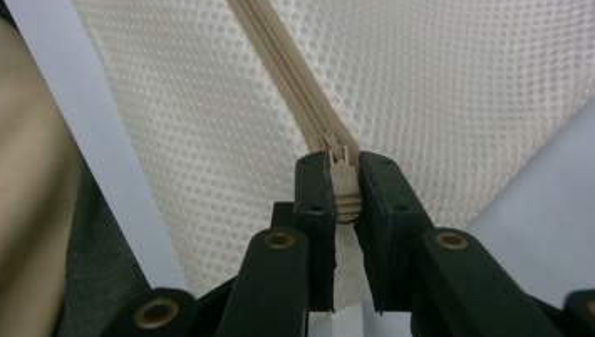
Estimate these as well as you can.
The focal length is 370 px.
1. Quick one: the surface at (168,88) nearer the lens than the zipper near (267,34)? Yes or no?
no
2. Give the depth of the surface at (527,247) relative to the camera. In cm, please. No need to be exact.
Along the camera's viewing axis, the surface at (527,247) is 13 centimeters out.
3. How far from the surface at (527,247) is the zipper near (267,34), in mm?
The real-world distance between the zipper near (267,34) and the surface at (527,247) is approximately 119 millimeters.
